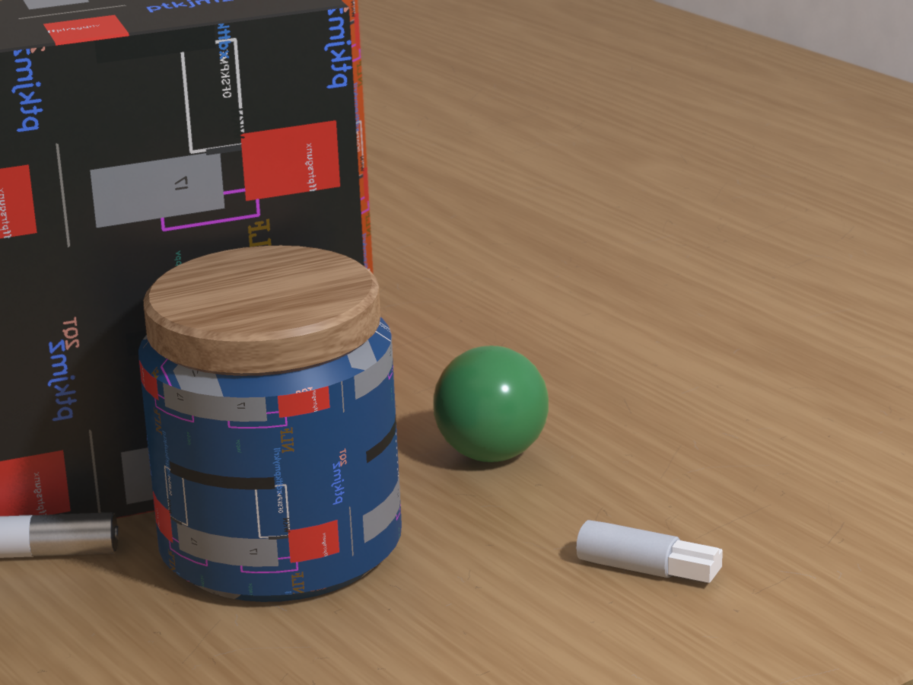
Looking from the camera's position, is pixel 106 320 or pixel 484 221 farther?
pixel 484 221

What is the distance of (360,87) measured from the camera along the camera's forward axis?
0.94m

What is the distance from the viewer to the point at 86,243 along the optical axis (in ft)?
2.56

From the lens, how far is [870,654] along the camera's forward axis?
0.72m

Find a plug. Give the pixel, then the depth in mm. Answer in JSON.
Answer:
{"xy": [647, 552], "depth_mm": 767}

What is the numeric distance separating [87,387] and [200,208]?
0.245ft

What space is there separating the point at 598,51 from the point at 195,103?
1.874ft

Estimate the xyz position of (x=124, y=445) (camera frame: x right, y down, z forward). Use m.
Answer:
(-0.117, 0.036, 0.813)

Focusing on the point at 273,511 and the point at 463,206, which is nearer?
the point at 273,511

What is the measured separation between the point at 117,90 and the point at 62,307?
79 mm

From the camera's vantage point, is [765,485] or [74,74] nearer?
[74,74]

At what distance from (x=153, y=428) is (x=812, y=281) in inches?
13.89

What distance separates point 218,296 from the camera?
75.4 centimetres

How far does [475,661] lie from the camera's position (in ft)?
2.39

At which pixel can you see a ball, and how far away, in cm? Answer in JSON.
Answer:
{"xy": [491, 403], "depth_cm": 82.8}

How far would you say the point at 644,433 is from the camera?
87.0 cm

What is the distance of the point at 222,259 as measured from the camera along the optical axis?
0.78 m

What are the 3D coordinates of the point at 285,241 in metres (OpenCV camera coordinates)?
(-0.060, -0.035, 0.804)

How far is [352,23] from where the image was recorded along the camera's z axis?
3.054ft
